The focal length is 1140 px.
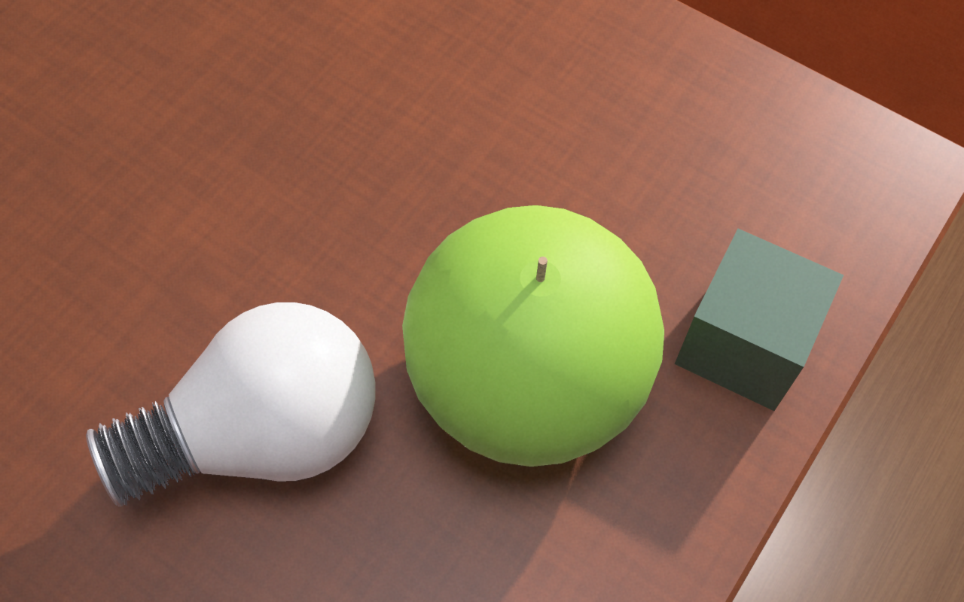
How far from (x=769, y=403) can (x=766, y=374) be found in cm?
1.9

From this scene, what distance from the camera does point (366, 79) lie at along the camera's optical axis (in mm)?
443

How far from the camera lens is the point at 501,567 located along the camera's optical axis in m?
0.36

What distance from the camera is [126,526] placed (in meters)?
0.36

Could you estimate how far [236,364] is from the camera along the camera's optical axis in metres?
0.33

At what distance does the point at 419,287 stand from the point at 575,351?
0.175 feet

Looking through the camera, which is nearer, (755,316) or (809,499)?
(755,316)

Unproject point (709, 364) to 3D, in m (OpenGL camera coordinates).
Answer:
(0.075, -0.021, -0.378)

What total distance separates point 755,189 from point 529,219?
0.410ft

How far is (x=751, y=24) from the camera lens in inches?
31.48

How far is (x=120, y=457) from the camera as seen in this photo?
334 mm

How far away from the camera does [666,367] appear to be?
389 millimetres

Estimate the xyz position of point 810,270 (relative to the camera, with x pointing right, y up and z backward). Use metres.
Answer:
(0.105, 0.010, -0.366)

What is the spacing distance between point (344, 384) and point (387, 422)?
0.154ft

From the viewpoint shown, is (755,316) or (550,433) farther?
(755,316)

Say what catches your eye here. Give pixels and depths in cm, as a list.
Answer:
- bulb (248, 406): 32.6 cm

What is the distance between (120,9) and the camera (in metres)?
0.46
